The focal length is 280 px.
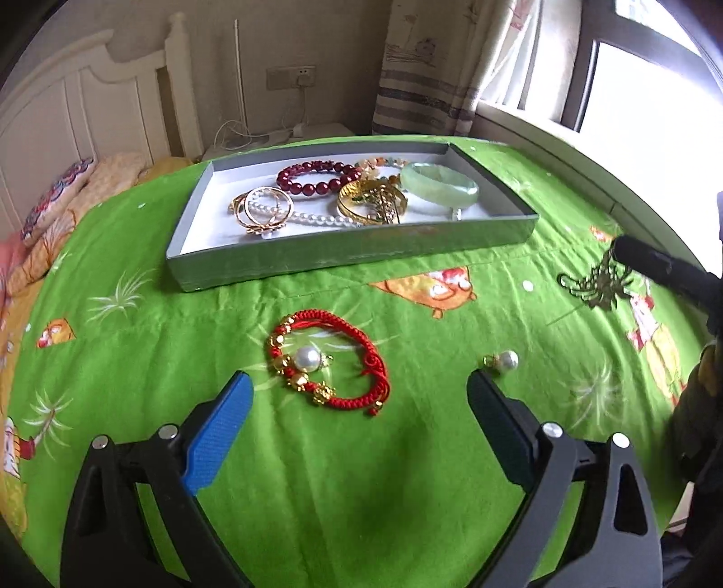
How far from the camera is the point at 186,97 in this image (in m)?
0.605

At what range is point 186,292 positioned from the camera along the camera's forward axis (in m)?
0.166

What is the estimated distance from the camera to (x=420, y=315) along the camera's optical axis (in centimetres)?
16.5

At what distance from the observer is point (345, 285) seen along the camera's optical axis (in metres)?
0.177

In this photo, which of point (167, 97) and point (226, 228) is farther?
point (167, 97)

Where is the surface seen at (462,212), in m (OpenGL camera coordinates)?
(0.096, 0.080, -0.241)

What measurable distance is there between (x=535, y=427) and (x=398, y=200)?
0.217 meters

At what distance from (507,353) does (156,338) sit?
0.695 feet

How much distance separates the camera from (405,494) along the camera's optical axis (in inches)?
3.94

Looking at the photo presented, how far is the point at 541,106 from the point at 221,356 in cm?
96.5

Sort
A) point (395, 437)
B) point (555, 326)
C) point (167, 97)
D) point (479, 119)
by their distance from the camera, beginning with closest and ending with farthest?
point (395, 437) → point (555, 326) → point (479, 119) → point (167, 97)

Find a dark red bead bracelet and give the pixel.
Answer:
[316,174]

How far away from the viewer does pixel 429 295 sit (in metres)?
0.175

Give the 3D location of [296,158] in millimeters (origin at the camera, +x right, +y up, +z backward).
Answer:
(-71, 154, -276)

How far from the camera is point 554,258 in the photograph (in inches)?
8.27

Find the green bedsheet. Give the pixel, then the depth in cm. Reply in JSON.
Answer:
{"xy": [361, 474], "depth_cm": 10.6}

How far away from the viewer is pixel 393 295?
174 mm

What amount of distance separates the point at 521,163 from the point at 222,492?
55.1cm

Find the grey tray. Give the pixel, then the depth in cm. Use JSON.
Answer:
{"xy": [353, 258], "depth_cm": 18.3}

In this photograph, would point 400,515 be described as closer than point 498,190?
Yes
